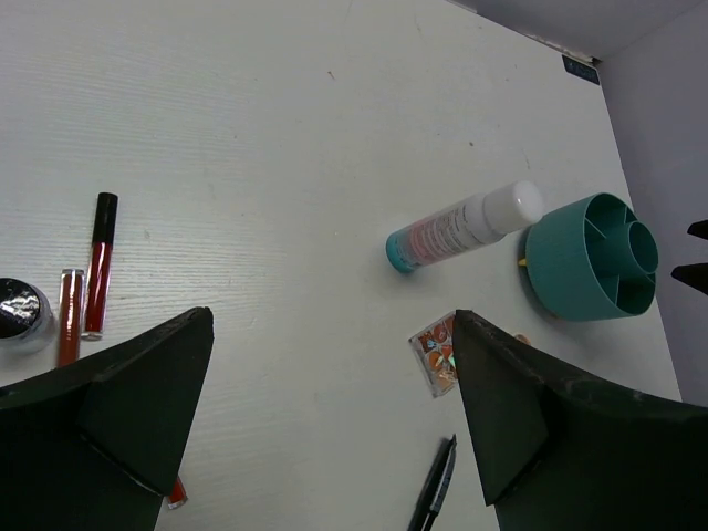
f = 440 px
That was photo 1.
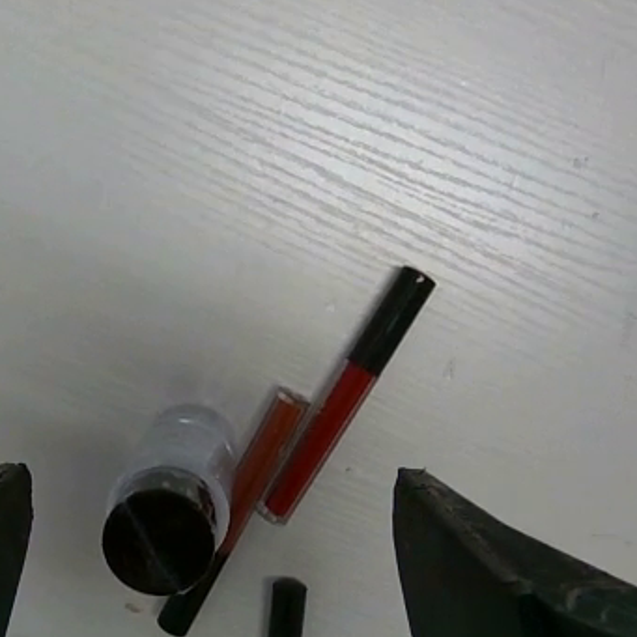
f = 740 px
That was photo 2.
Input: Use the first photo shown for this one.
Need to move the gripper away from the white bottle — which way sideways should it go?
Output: left
